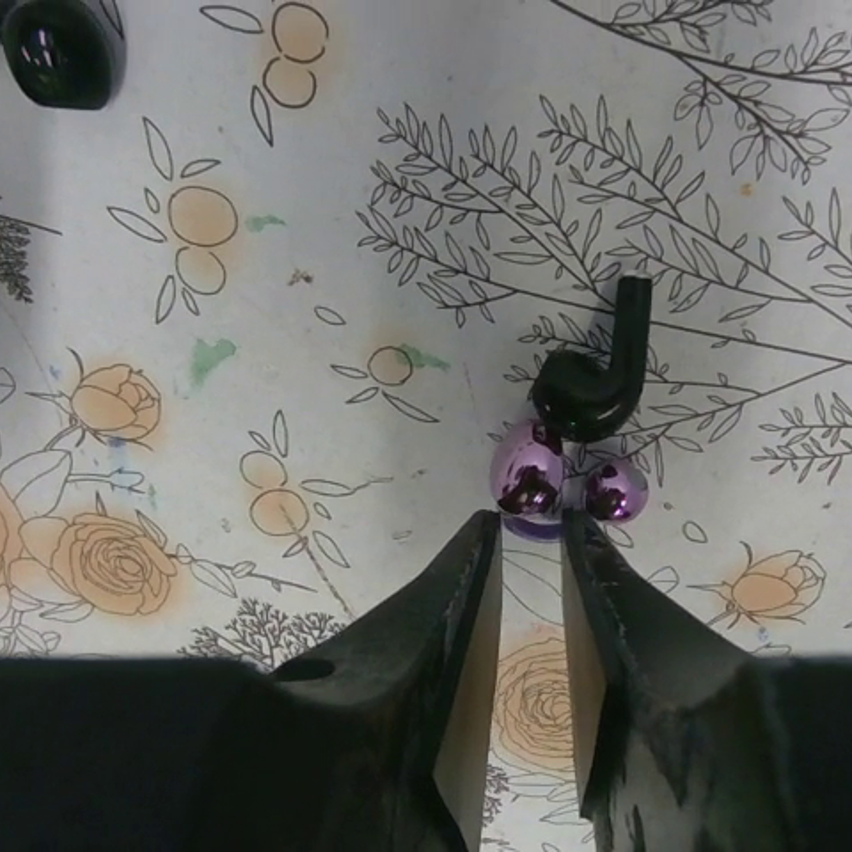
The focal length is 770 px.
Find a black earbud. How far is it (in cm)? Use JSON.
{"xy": [586, 394], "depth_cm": 13.8}
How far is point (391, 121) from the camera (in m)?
0.131
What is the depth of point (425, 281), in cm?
14.1
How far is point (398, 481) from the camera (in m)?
0.158
